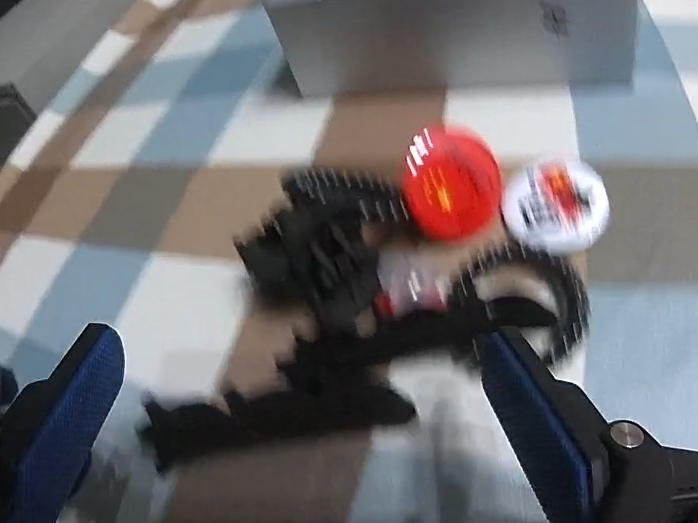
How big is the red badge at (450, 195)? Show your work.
True size ≈ 4.5 cm
Endpoints: (444, 243), (459, 127)
Size in the image = √((459 - 444)² + (243 - 127)²) = 117 px
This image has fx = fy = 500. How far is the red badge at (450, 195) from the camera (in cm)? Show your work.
Depth = focal length · true size / size in the image = 500 · 4.5 / 117 = 19.2 cm
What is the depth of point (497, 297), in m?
0.146
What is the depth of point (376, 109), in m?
0.253
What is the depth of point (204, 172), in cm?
26.4
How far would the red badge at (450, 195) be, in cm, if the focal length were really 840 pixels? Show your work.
Depth = focal length · true size / size in the image = 840 · 4.5 / 117 = 32.3 cm
